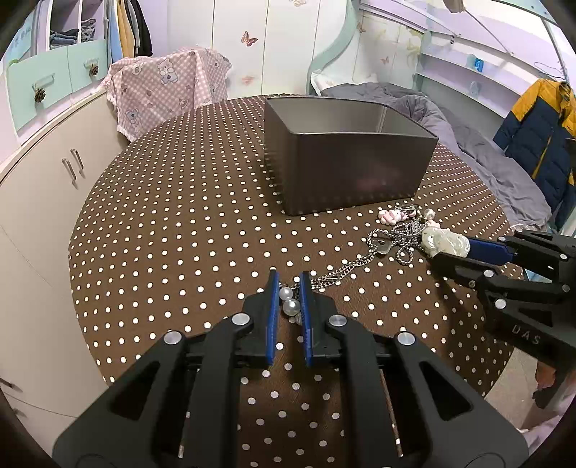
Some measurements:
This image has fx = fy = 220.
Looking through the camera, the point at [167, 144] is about 25 cm away.
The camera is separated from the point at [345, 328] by 7 cm.
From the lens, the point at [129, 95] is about 72 cm away.
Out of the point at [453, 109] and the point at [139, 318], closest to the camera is the point at [139, 318].
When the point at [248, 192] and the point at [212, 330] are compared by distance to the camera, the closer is the point at [212, 330].
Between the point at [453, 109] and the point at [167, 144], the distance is 211 cm.
